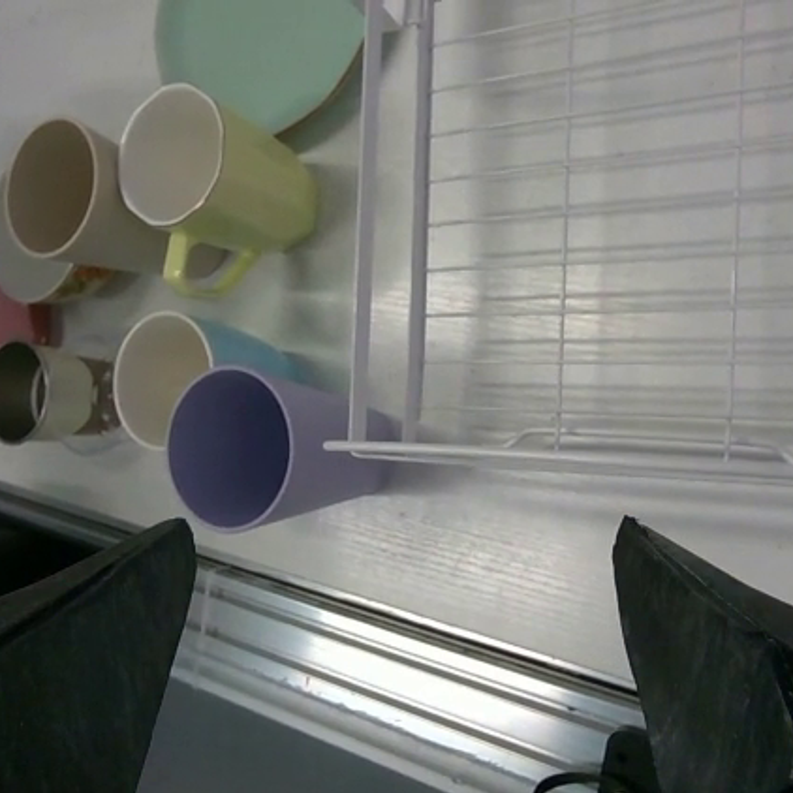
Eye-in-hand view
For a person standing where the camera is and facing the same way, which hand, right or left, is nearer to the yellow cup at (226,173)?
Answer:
Left.
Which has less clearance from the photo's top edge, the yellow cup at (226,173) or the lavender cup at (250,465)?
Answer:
The yellow cup.
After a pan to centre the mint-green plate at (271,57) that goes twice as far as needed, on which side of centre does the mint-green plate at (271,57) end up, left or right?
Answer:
Right.
